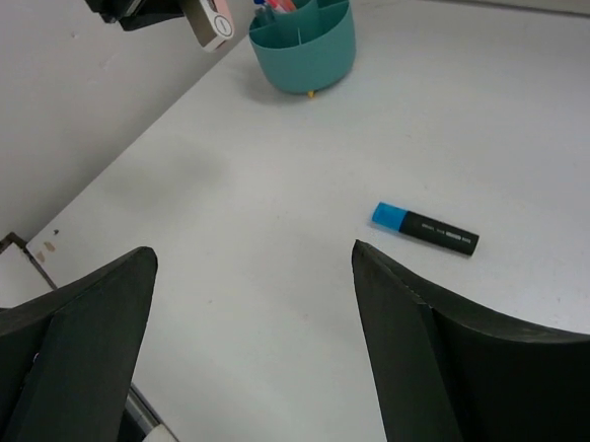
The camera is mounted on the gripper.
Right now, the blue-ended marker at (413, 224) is 30.4 cm from the gripper tips.
